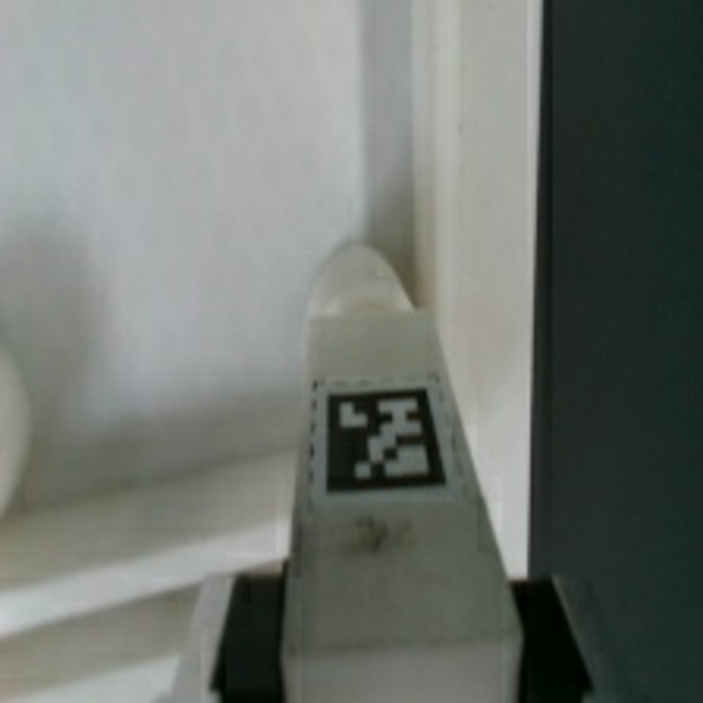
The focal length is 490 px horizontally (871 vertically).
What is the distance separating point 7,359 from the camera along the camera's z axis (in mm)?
144

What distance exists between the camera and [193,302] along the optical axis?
0.149 metres

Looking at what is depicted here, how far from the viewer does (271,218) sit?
5.84 inches

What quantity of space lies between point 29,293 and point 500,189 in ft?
0.433

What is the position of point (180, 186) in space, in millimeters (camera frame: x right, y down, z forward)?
(-50, -26, 142)

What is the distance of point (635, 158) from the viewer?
0.164 meters

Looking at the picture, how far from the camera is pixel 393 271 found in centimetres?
15.5

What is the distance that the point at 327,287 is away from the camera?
14.3 centimetres

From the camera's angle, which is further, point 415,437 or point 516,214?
point 516,214

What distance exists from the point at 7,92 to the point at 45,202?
0.018 m

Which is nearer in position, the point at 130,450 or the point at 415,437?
the point at 415,437

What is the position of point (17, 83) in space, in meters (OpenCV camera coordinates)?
(-0.091, -0.040, 0.132)

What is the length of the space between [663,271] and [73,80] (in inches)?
7.39

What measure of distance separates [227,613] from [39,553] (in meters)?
0.086

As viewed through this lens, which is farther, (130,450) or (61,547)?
(130,450)

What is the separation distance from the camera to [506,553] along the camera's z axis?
14.8 cm

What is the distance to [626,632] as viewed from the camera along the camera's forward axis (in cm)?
19.5

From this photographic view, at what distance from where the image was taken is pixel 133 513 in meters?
0.140

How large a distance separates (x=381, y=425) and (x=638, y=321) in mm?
129

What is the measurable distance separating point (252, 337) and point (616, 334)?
12.4cm

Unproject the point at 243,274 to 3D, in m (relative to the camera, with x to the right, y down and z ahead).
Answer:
(-0.034, -0.012, 0.150)

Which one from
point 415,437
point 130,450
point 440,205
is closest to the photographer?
point 415,437

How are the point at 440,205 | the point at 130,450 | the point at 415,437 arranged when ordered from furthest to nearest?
the point at 130,450, the point at 440,205, the point at 415,437
